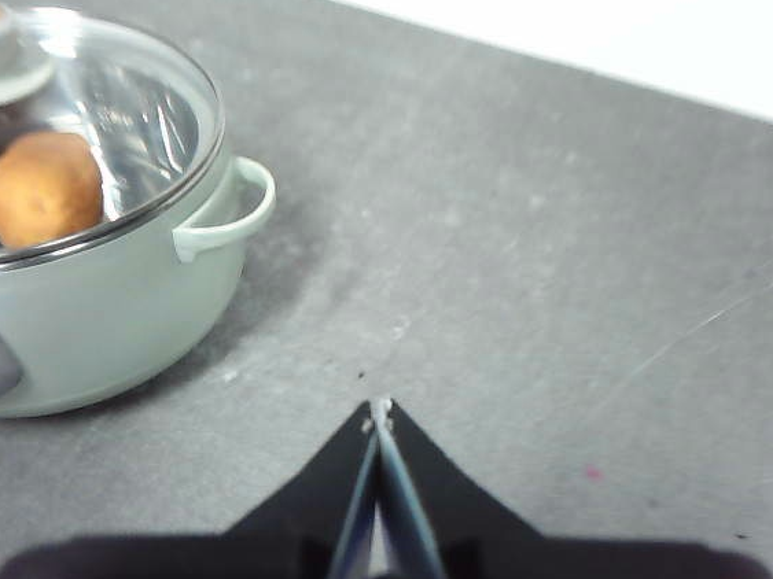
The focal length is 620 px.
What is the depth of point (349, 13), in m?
0.784
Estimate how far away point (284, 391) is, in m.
0.401
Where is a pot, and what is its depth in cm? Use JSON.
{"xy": [48, 327], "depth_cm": 30.2}
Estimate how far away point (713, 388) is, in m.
0.434
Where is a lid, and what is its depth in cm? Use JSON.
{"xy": [15, 73], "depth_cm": 31.2}
